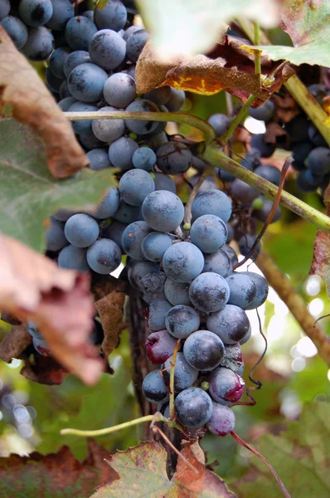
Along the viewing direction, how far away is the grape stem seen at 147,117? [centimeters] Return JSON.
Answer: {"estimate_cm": 31.8}
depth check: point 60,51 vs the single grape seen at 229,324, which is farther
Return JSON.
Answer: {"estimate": "point 60,51"}
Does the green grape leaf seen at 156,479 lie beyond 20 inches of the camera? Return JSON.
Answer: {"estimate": false}
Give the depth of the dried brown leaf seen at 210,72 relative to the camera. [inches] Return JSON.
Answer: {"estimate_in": 12.4}
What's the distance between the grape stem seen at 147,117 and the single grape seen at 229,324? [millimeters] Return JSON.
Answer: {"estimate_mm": 86}
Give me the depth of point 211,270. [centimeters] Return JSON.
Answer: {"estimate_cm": 29.9}
